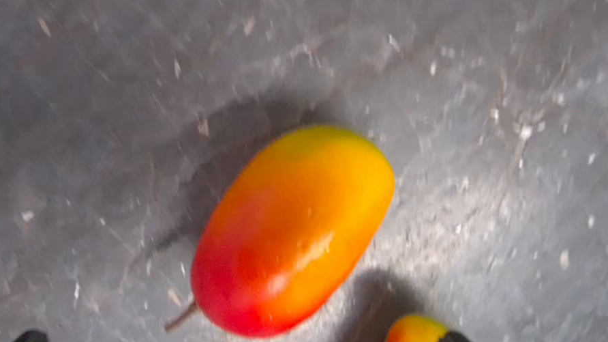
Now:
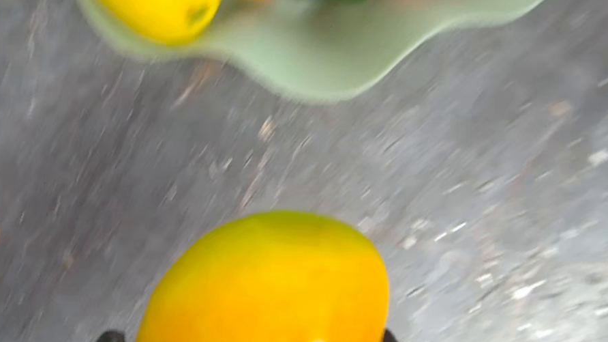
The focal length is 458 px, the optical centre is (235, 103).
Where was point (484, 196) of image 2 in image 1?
[512, 35]
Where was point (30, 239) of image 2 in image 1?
out of view
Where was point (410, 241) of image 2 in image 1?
[435, 68]
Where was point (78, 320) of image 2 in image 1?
[52, 99]
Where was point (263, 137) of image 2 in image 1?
out of view
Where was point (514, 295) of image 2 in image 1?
[518, 134]
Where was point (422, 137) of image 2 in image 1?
out of view
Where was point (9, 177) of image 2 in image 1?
out of view
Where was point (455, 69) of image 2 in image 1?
out of view
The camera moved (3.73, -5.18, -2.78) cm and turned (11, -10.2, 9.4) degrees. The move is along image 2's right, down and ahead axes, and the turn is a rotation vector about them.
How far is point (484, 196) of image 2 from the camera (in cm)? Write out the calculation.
Match in image 1: (512, 35)
Lens distortion: small
With the camera's turn undone = (512, 35) rotated by (-11, 10.2, -9.4) degrees = (620, 64)
Parallax in x = 620 - 484 = 136 px
Pixels from centre = 620 - 235 = 385 px
Depth = (focal length * move right - pixels from centre * move ahead) / parallax = (458 * 3.73 - 385 * (-2.78)) / 136 = (1708.34 - (-1070.3)) / 136 = 2778.64 / 136 = 20.4 cm
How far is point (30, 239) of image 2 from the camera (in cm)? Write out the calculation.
Match in image 1: out of view, so can't triangulate
Depth by eye ≈ 22.1 cm
